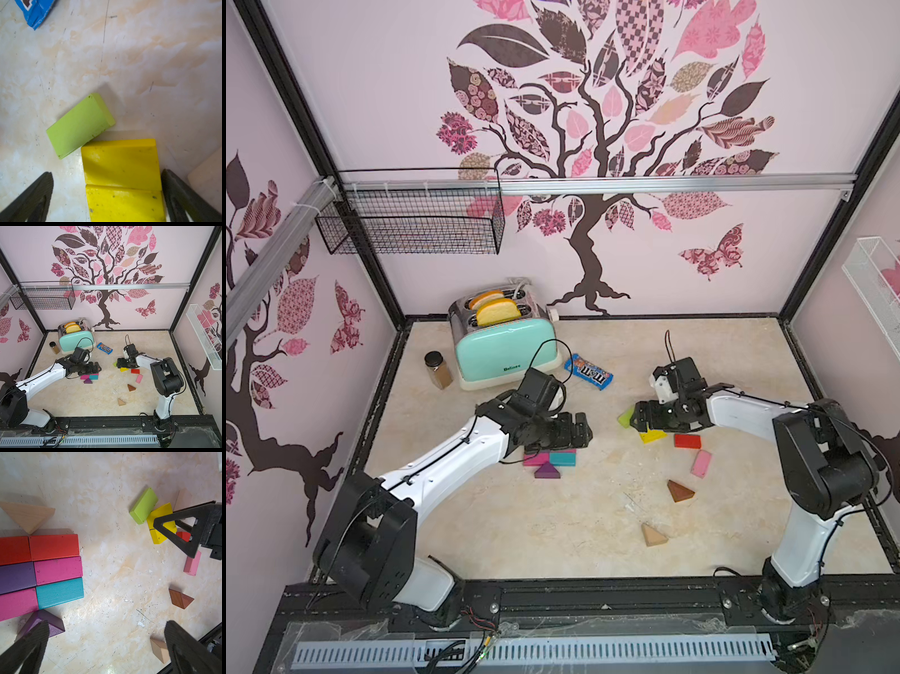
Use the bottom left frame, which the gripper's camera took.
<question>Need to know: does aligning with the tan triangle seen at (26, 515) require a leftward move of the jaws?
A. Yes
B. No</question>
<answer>A</answer>
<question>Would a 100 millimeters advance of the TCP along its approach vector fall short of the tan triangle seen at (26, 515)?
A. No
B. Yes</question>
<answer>A</answer>
